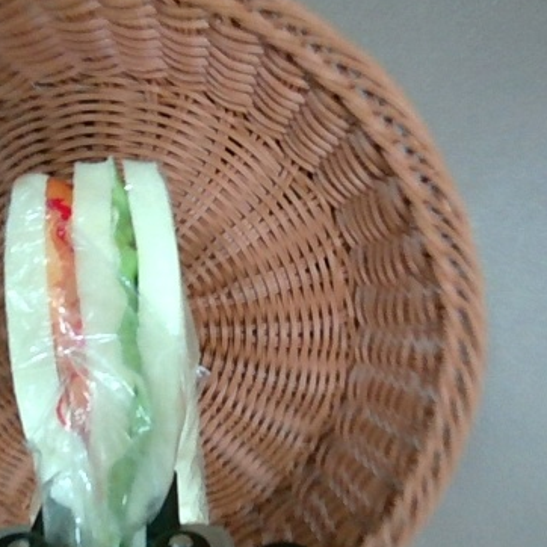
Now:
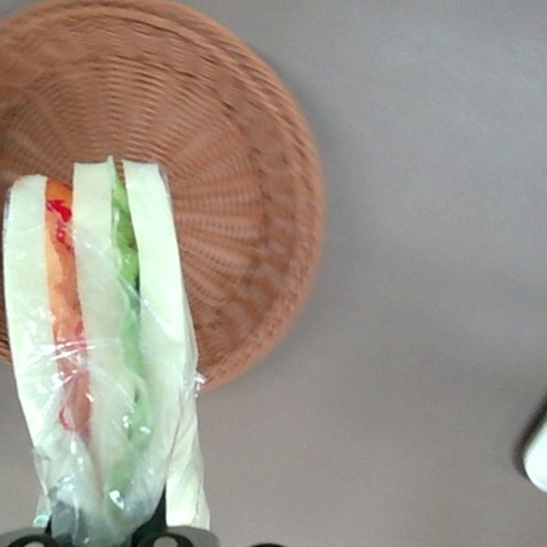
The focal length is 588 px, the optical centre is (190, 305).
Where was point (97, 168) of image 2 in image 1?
moved
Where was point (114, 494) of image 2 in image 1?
moved
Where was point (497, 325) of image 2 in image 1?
out of view
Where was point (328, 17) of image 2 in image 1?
[541, 178]
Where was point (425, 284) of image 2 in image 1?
out of view
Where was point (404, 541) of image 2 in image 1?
out of view
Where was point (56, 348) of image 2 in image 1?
moved
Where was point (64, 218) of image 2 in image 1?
moved
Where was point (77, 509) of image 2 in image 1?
moved
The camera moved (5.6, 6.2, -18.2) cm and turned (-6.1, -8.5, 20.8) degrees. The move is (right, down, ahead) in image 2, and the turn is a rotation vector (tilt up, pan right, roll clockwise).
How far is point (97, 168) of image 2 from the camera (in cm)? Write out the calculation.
In image 1: it moved, so can't triangulate
Depth ~ 15.3 cm
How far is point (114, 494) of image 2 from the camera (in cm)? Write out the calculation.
In image 1: it moved, so can't triangulate
Depth ~ 12.8 cm
